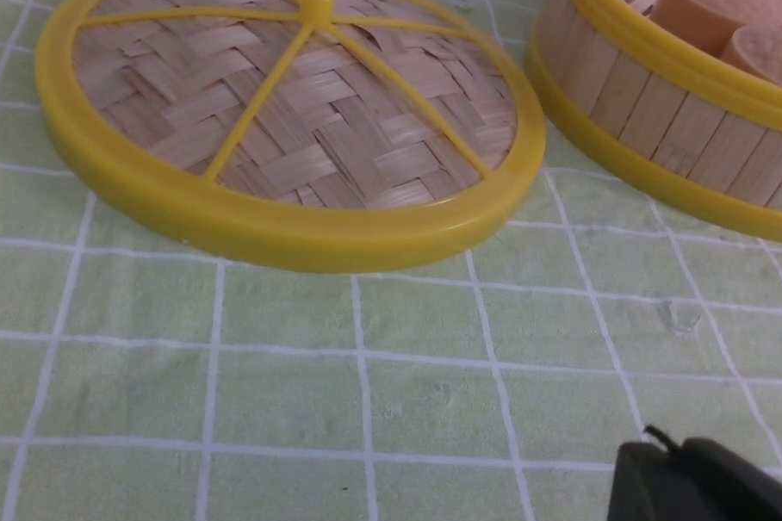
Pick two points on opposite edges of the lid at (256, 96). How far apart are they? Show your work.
Physical span ≈ 18.6 cm
Opposite edges: (86, 96), (512, 96)
Span in pixels = 512 - 86 = 426 px
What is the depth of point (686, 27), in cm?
36.4
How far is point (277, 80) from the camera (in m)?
0.301
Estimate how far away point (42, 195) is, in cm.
27.6
